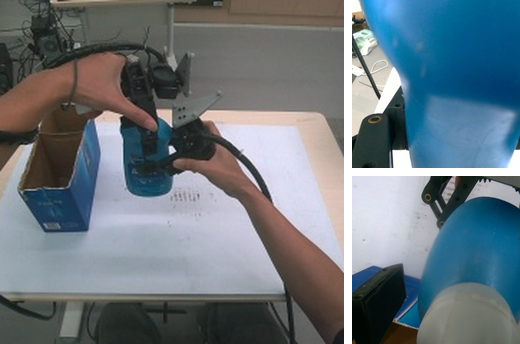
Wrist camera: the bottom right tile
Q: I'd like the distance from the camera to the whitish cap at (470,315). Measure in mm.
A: about 36 millimetres
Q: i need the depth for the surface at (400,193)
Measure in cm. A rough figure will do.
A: about 35 centimetres
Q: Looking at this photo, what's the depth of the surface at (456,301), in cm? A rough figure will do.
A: about 4 centimetres
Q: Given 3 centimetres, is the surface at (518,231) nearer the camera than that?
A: no
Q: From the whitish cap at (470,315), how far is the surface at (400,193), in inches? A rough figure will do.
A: about 14 inches
